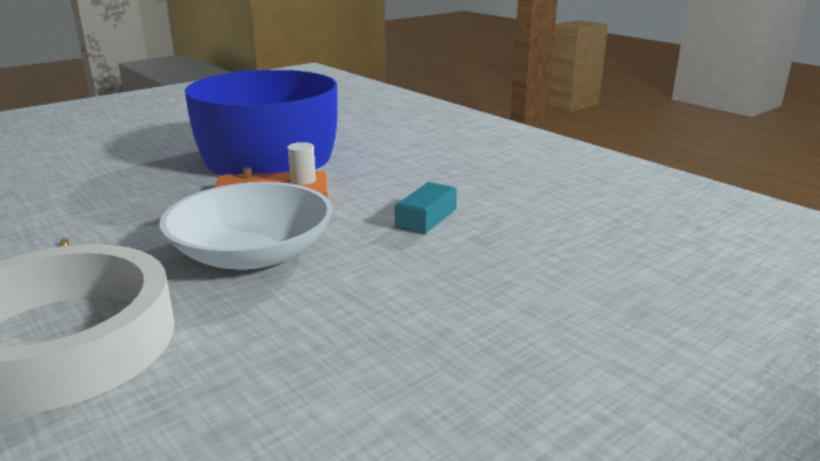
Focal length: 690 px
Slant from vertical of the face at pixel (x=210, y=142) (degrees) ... 8
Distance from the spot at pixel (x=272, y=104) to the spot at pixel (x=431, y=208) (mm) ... 134
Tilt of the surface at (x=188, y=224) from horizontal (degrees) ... 49
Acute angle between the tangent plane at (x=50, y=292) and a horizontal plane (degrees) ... 90
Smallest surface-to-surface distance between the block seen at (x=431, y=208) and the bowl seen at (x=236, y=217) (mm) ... 38
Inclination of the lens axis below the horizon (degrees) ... 25
